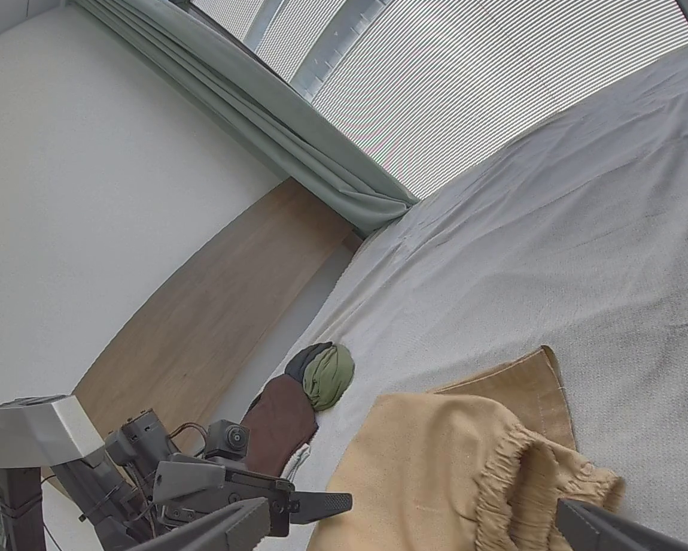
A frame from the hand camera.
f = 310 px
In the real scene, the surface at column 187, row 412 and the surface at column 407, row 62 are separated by 54.2 in, point to point.
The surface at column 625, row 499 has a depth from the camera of 3.5 in.
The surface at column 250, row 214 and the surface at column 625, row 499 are 54.4 in apart.
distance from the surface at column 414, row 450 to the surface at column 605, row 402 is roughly 5.8 in
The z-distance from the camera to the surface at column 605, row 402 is 5.5 in.
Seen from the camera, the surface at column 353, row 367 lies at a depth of 20.8 in.
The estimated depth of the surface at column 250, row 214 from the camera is 51.7 in.
